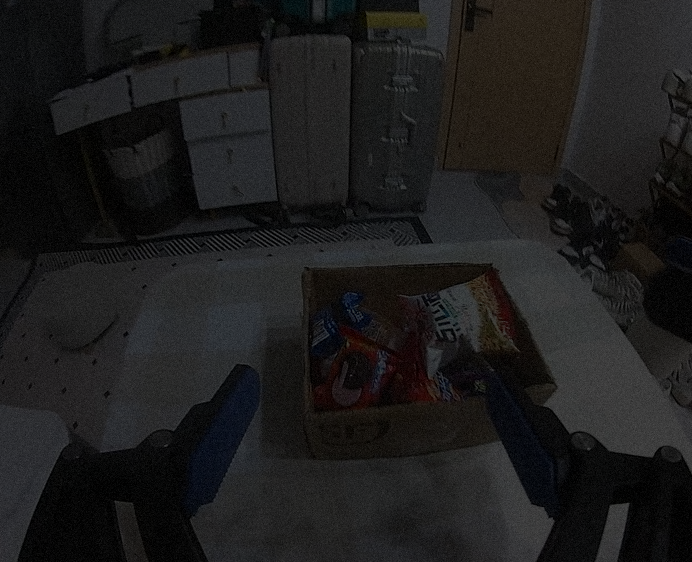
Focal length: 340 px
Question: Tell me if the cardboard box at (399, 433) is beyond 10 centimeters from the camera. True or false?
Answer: True.

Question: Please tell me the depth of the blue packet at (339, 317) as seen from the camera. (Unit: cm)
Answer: 38.6

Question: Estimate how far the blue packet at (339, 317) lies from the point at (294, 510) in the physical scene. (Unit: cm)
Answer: 22.9

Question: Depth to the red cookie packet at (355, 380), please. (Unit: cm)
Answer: 33.4

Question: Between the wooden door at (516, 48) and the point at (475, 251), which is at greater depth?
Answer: wooden door at (516, 48)

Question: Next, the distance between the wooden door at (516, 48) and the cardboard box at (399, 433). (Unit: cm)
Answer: 257.7

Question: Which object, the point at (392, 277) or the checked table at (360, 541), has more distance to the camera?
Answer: point at (392, 277)

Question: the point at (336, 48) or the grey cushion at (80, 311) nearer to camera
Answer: grey cushion at (80, 311)

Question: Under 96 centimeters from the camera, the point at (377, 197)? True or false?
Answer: False.

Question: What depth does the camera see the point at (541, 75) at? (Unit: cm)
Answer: 192.1

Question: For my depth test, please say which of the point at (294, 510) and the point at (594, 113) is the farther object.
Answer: point at (594, 113)

